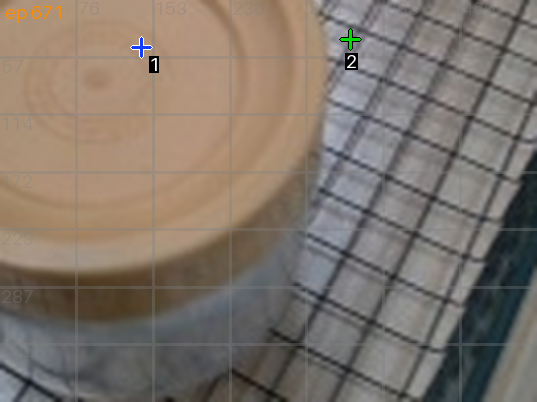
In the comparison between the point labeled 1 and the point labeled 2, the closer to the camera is the point labeled 1.
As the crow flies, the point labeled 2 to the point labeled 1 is 11.7cm.
